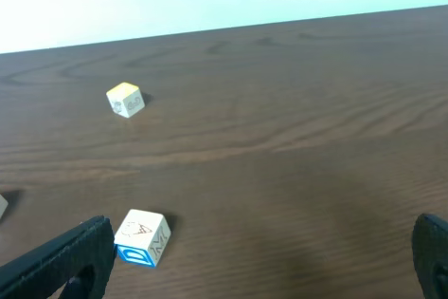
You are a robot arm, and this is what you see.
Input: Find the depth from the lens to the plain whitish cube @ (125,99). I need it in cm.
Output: 38 cm
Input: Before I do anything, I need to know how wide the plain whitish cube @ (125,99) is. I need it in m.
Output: 0.04 m
